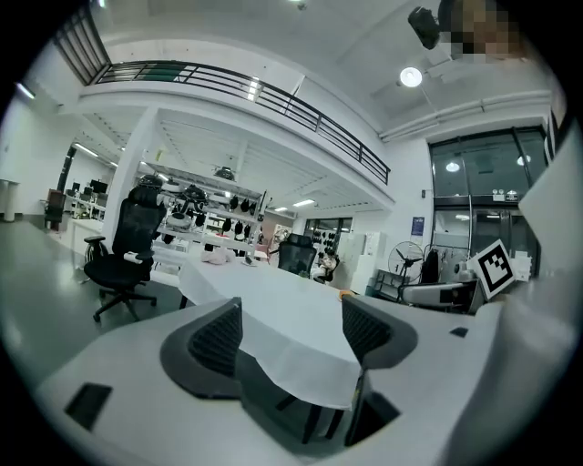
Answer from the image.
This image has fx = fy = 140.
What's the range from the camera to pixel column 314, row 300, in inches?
Around 25.7 in.
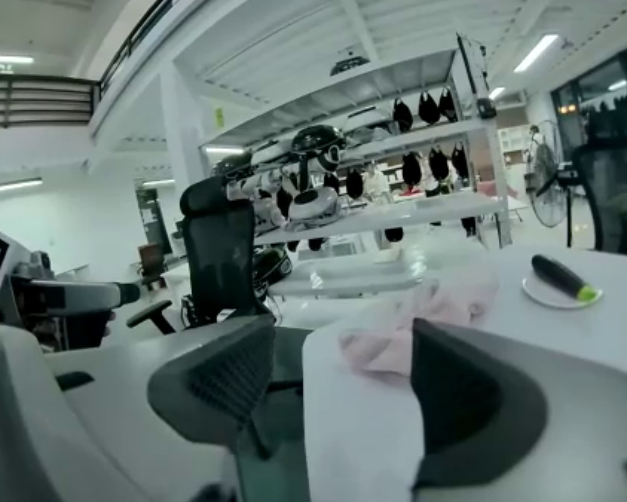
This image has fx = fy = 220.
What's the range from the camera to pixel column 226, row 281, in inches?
Around 39.2 in.
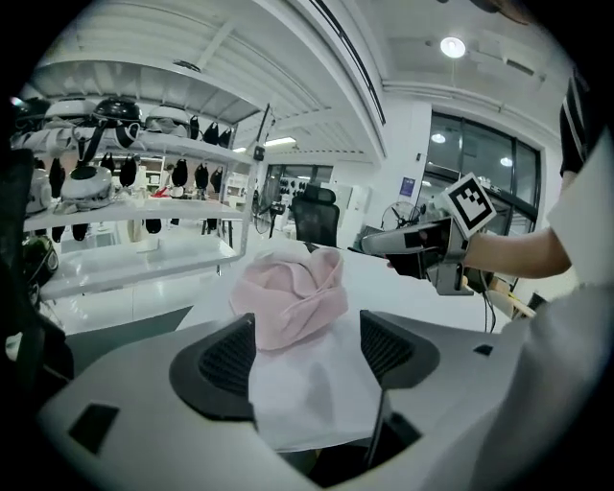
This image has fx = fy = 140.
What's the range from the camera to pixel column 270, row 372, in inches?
Around 5.3 in.
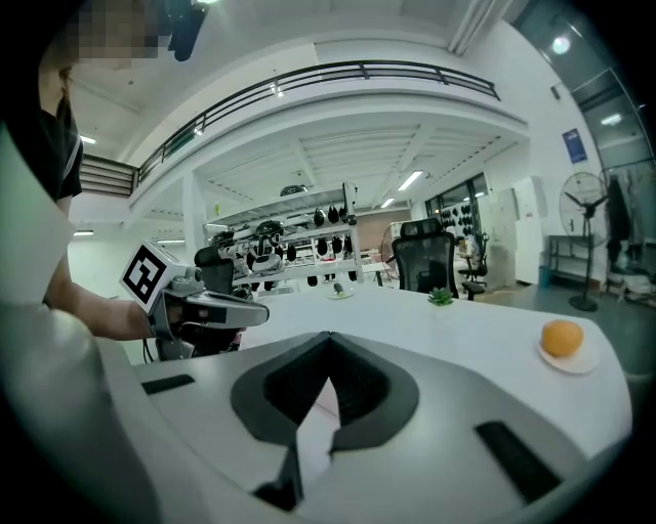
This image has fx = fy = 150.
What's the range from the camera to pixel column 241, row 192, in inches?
Around 122.7 in.
